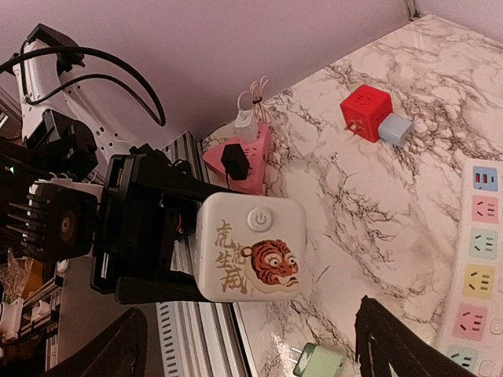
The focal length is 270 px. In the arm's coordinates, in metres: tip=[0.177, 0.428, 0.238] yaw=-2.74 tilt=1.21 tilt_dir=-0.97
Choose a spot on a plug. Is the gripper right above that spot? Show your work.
Plug: at (245, 125)
Spot straight below the gripper: (340, 352)
Offset right in the picture ≈ -0.076 m
Offset up in the picture ≈ 0.352 m
Picture right, in the arm's axes = (cos(yaw), sin(yaw)) = (cos(-2.74), sin(-2.74)) = (-0.920, -0.391)
Picture up, in the arm's axes = (-sin(yaw), cos(yaw)) = (0.391, -0.920)
Move = offset right × picture right + offset up × picture up = -0.076 × (-0.920, -0.391) + 0.352 × (0.391, -0.920) = (0.208, -0.294) m
Goal = tip + move = (0.177, 0.428) + (0.208, -0.294) = (0.385, 0.134) m
Length of the move = √(0.208² + (-0.294)²) = 0.360 m
Lined up (within 0.02 m)? 0.360 ≥ 0.02, so no
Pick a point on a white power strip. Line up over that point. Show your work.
White power strip: at (481, 224)
Spot straight below the gripper: (340, 352)
Offset right in the picture ≈ 0.187 m
Offset up in the picture ≈ 0.086 m
Picture right, in the arm's axes = (cos(yaw), sin(yaw)) = (cos(-2.74), sin(-2.74)) = (-0.920, -0.391)
Picture up, in the arm's axes = (-sin(yaw), cos(yaw)) = (0.391, -0.920)
Move = offset right × picture right + offset up × picture up = 0.187 × (-0.920, -0.391) + 0.086 × (0.391, -0.920) = (-0.138, -0.152) m
Goal = tip + move = (0.177, 0.428) + (-0.138, -0.152) = (0.039, 0.276) m
Length of the move = √((-0.138)² + (-0.152)²) = 0.205 m
Lined up already (within 0.02 m)? 0.205 ≥ 0.02, so no
